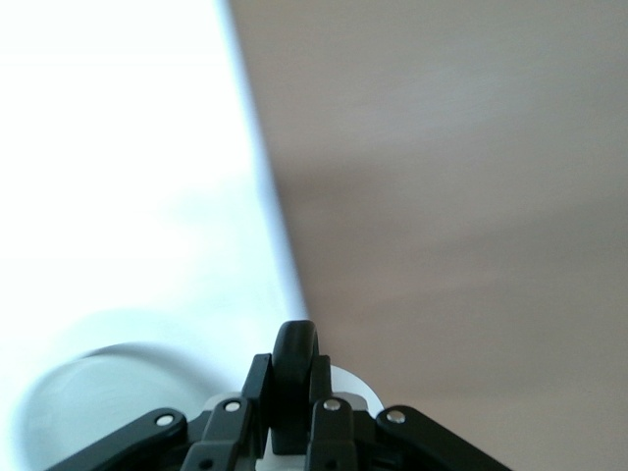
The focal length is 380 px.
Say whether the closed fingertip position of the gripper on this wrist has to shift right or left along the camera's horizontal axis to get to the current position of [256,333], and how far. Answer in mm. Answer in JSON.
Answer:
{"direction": "left", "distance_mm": 37}

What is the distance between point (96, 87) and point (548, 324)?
1.219 feet

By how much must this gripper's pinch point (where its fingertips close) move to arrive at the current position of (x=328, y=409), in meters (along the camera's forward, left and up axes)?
(-0.050, -0.014, 0.008)

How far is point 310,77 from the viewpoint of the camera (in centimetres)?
25.6

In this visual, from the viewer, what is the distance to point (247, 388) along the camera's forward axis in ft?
0.430

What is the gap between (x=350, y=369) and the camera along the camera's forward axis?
0.302m

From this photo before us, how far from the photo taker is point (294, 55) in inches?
9.99

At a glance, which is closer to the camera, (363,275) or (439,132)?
(439,132)

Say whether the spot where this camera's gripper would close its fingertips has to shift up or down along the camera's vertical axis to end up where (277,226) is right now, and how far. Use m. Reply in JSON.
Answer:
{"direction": "up", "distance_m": 0.068}

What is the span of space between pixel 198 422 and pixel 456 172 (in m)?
0.221

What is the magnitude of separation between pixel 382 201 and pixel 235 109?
121 mm

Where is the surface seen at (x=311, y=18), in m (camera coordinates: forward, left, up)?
(0.248, 0.003, 0.144)

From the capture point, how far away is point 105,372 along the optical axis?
31.7 cm

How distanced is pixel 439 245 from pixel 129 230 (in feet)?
0.770

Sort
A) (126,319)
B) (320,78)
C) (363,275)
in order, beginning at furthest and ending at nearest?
(126,319) > (363,275) > (320,78)

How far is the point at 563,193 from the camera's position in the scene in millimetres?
257

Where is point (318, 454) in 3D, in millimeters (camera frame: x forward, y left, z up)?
(88, 0, -51)

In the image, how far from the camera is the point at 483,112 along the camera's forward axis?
0.250m

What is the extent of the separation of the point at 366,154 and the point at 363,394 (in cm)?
15.5

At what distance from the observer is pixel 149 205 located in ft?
0.942

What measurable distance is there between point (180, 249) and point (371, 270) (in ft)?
0.483

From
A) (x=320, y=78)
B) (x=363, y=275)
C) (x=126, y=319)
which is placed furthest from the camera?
(x=126, y=319)

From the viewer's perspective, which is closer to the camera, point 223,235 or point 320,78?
point 320,78

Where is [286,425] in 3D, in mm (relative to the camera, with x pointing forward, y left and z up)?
(138, 11, -69)

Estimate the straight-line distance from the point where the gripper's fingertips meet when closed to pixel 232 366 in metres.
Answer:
0.165

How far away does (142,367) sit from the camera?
314 millimetres
